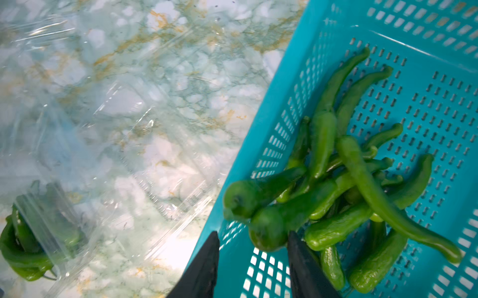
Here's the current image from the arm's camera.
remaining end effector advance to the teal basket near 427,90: 13cm.
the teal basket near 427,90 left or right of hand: Right.
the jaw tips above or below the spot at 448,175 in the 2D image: Below.
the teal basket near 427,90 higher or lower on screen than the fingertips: Higher.
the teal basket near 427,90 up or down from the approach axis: Up.
